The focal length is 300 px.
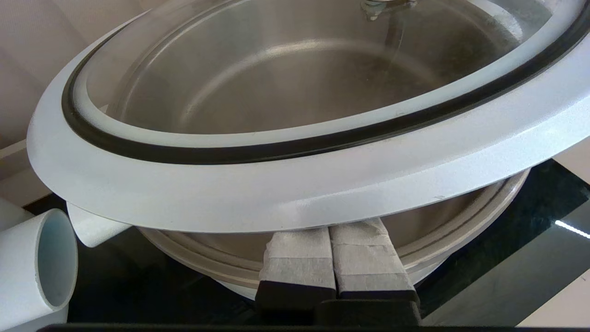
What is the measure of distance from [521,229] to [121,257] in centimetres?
37.6

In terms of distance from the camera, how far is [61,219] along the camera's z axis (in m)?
0.228

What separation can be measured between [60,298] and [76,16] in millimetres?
308

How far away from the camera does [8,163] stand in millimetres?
354

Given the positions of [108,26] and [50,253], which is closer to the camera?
[50,253]

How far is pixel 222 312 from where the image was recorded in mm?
249

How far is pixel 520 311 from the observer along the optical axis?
23.3cm

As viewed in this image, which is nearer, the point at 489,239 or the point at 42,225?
the point at 42,225

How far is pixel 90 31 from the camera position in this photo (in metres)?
0.351

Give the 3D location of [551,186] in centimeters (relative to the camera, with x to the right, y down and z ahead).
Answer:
(24.8, 1.5, 28.6)

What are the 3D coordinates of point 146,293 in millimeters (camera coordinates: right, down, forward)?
(-134, 110, 266)

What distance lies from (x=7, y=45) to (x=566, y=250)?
58.8 centimetres

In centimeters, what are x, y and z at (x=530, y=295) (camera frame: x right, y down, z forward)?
(19.0, 10.1, 23.8)

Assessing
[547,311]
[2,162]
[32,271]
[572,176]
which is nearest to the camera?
[32,271]

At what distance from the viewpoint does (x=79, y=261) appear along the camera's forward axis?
0.947ft

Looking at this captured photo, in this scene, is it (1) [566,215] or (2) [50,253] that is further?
(1) [566,215]

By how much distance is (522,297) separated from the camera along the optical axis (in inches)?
9.39

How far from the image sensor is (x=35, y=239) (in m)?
0.198

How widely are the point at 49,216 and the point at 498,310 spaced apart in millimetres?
351

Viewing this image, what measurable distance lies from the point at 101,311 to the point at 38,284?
9.2 centimetres

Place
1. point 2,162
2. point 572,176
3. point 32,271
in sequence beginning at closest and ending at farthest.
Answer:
point 32,271, point 572,176, point 2,162

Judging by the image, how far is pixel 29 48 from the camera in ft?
1.093
